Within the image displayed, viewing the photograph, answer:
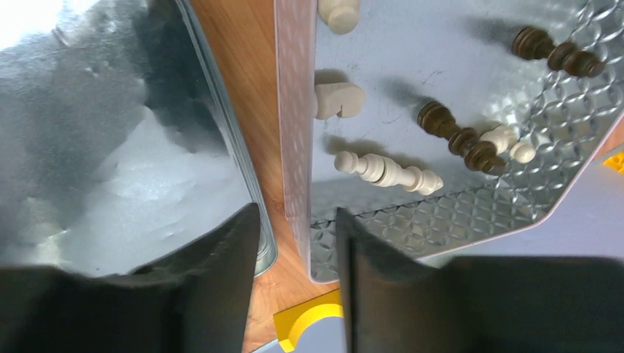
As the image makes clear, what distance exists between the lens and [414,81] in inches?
6.71

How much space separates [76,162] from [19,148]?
2.0cm

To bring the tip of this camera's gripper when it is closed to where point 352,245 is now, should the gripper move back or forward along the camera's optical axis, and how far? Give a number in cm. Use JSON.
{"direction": "back", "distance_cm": 5.3}

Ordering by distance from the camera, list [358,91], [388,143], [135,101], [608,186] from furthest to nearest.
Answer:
[608,186]
[388,143]
[358,91]
[135,101]

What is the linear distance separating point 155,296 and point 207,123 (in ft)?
0.352

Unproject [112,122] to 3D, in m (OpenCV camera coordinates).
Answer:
(-0.084, -0.022, 0.134)

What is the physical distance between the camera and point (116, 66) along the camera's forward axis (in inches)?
4.78

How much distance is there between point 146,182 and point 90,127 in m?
0.036

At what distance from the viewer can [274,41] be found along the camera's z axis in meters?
0.139

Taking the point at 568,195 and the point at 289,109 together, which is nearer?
the point at 289,109

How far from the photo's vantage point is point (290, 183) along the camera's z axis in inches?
6.74

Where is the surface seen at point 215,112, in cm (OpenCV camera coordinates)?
(-4.3, -2.9, 14.6)

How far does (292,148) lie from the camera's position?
0.492 feet

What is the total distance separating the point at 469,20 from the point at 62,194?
216 mm

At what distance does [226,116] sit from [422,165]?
0.132m

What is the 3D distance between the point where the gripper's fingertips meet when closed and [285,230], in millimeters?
68

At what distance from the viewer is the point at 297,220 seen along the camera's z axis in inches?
6.66

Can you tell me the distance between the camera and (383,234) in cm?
21.2

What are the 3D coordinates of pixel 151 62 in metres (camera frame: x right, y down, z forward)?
(-0.062, -0.044, 0.124)

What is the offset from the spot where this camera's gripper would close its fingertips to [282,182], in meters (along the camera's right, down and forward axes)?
(-0.010, -0.014, 0.039)

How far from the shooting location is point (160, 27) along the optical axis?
118 millimetres

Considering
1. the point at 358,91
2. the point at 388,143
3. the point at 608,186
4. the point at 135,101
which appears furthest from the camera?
the point at 608,186

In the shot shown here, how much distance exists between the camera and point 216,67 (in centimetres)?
13.4

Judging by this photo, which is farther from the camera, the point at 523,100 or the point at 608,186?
the point at 608,186

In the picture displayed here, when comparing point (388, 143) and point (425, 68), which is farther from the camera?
point (388, 143)

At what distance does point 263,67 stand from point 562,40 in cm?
16.8

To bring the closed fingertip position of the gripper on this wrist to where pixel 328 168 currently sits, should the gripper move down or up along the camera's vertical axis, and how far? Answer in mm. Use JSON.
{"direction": "up", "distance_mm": 22}
